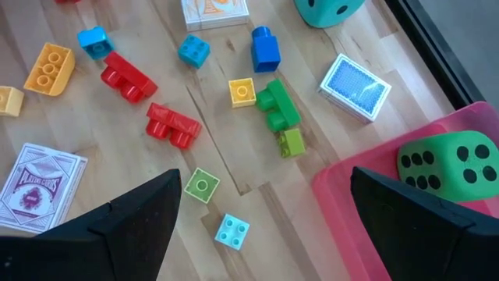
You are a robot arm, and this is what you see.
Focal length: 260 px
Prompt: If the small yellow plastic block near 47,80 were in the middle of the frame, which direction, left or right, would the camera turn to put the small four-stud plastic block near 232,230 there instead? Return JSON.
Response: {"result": "right"}

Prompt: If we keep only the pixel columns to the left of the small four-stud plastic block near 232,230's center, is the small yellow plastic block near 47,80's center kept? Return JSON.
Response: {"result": "yes"}

